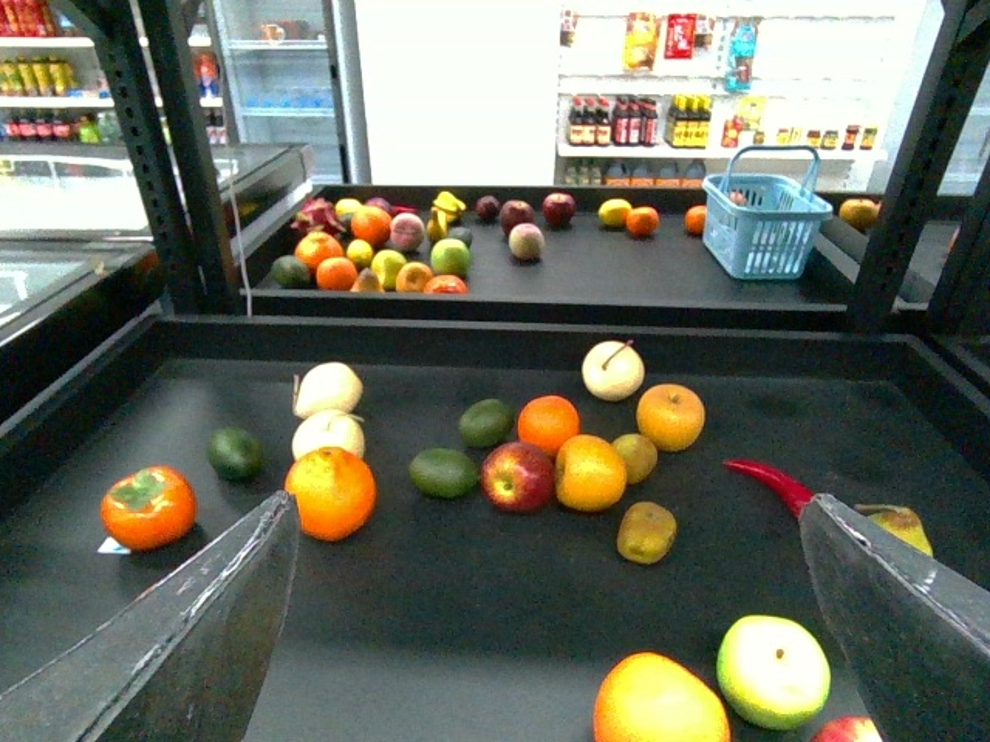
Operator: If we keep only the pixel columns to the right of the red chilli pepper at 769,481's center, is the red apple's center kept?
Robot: No.
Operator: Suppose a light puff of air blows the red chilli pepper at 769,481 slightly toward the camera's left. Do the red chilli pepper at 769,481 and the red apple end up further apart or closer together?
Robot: Closer together.
